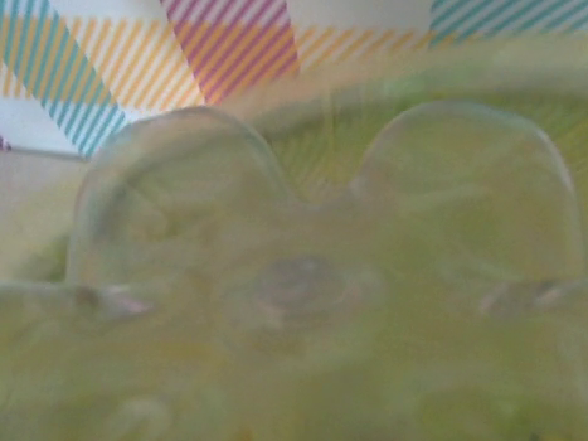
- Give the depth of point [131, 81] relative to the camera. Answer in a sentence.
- The z-distance from the camera to point [131, 81] is 41.4 centimeters.
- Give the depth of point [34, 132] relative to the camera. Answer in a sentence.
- The z-distance from the camera to point [34, 132] is 52.3 centimeters.
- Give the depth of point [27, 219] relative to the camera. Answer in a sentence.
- The z-distance from the camera to point [27, 219] is 50.4 centimeters.
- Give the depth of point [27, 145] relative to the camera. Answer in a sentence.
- The z-distance from the camera to point [27, 145] is 54.7 centimeters.
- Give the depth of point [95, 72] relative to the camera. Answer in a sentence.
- The z-distance from the camera to point [95, 72] is 41.7 centimeters.
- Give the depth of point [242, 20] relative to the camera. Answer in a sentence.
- The z-distance from the camera to point [242, 20] is 33.2 centimeters.
